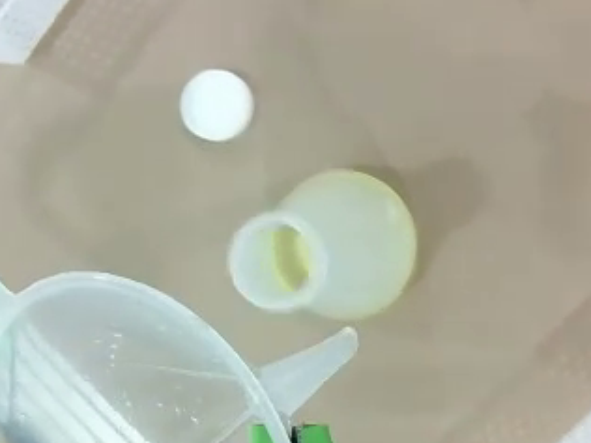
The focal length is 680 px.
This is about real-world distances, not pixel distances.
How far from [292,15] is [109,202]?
0.681 ft

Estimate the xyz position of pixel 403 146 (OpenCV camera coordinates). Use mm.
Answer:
(75, -53, 469)

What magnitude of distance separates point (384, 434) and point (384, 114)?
0.761 ft

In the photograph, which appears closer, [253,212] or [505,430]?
[505,430]

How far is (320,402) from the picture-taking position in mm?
491

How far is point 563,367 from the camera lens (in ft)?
1.449

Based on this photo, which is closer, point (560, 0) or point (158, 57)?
point (560, 0)

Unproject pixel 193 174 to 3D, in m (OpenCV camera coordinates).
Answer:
(-0.078, -0.036, 0.514)

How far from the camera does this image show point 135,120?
527 mm

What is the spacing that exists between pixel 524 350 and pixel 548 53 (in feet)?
0.681

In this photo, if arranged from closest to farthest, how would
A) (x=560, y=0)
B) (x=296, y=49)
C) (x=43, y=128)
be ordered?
(x=560, y=0)
(x=296, y=49)
(x=43, y=128)

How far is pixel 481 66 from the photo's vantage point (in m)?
0.452

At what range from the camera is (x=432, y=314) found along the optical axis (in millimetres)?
466

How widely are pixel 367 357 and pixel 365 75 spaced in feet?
0.665

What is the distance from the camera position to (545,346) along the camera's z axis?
44.5 centimetres

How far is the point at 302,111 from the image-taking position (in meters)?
0.489

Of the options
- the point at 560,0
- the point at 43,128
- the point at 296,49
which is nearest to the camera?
the point at 560,0

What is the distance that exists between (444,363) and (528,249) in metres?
0.100

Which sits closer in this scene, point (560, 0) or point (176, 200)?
point (560, 0)

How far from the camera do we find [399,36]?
0.467m

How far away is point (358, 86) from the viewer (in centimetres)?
47.6

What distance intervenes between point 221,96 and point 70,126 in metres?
0.141

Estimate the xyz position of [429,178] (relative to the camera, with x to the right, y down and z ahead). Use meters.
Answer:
(0.093, -0.031, 0.465)
